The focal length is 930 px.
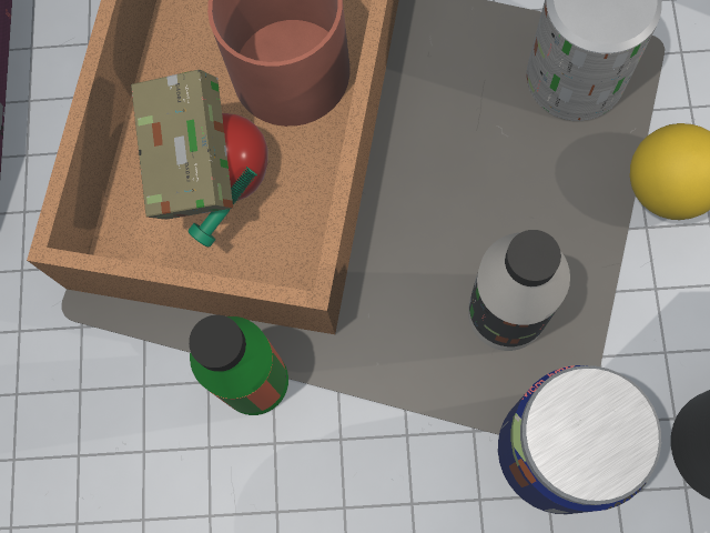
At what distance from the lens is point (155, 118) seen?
61.6 centimetres

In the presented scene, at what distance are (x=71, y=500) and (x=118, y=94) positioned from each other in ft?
0.959

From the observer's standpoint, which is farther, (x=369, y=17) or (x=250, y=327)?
(x=369, y=17)

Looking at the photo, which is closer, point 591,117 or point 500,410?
point 500,410

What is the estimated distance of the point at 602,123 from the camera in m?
0.697

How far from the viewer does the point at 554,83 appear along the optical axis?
0.657m

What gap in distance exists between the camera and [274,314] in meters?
0.634

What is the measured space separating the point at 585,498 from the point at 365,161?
287mm

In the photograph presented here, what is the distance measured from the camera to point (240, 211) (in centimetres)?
68.9

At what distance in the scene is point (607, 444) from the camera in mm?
520

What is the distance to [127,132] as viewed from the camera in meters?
0.710

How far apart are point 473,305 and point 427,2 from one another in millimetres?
258

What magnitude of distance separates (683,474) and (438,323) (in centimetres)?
19.1

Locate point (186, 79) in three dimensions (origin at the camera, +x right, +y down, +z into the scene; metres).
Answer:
(-0.110, -0.122, 0.610)

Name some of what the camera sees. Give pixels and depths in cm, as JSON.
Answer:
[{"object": "bolt", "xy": [216, 215], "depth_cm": 63.7}, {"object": "box", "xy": [181, 146], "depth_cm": 61.0}, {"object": "jar", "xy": [579, 441], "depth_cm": 52.1}, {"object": "ball", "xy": [673, 171], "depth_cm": 61.8}]

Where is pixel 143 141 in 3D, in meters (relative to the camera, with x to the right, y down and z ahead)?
(-0.140, -0.083, 0.619)

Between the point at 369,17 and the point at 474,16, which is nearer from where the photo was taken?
the point at 369,17

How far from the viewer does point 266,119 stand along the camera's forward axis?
70.1 centimetres
